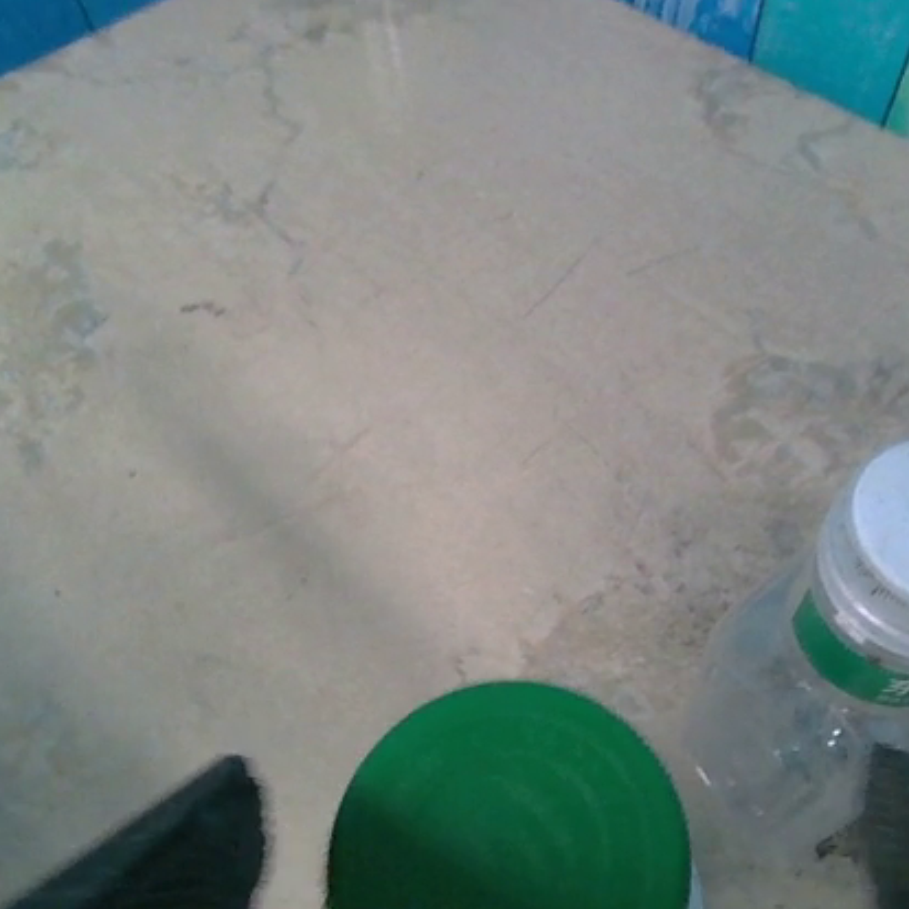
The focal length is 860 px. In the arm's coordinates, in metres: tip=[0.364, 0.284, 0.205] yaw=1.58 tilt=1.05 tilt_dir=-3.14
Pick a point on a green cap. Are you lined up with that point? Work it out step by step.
Green cap: pixel (501, 769)
Spot straight below the gripper: (562, 800)
Error right in the image ≈ -0.007 m
Error up in the image ≈ 0.003 m
Image right, in the arm's axes = (cos(yaw), sin(yaw)) = (cos(1.58), sin(1.58)) = (-0.009, 1.000)
Image up, in the arm's axes = (-sin(yaw), cos(yaw)) = (-1.000, -0.009)
Move = error right × image right + error up × image up = -0.007 × (-0.009, 1.000) + 0.003 × (-1.000, -0.009) = (-0.003, -0.007) m
Target = tip + move = (0.364, 0.284) + (-0.003, -0.007) = (0.361, 0.277) m
Distance to move = √((-0.003)² + (-0.007)²) = 0.008 m
Lined up (within 0.02 m)? 0.008 < 0.02, so yes
